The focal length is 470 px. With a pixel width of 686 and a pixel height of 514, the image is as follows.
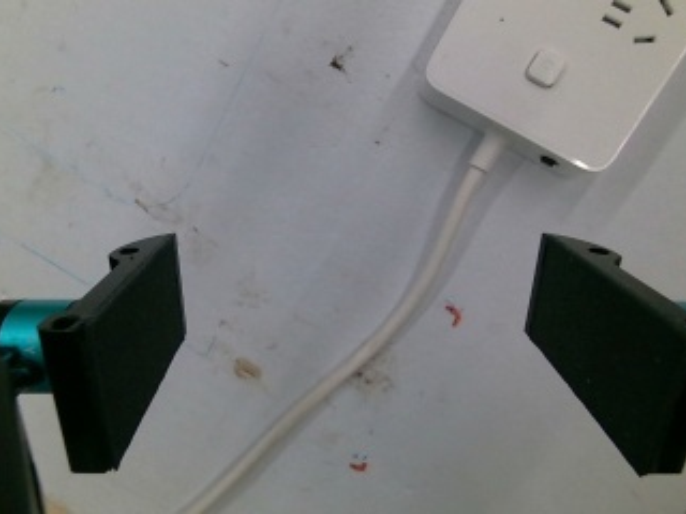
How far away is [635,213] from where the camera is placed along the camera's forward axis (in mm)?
221

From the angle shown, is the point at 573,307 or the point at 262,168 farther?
the point at 262,168

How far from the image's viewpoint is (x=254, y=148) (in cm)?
23.4

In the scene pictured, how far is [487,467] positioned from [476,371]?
51 mm

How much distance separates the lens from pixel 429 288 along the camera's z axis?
0.752ft

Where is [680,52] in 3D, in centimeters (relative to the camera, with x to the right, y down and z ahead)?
(13.0, -7.9, 18.7)

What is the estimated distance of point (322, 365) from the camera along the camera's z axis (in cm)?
24.3

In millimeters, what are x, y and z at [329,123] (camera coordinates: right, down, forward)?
(-7, -66, 230)

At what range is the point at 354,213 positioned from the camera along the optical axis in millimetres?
233

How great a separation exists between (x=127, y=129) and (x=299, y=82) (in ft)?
0.312

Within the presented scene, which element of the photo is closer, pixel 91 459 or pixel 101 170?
pixel 91 459

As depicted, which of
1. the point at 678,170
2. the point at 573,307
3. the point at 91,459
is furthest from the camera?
the point at 678,170

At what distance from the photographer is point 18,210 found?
0.250 metres

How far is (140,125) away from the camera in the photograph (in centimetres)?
23.8

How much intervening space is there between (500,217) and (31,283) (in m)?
0.258

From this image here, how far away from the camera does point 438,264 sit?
227mm

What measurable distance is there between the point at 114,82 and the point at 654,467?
0.266 m
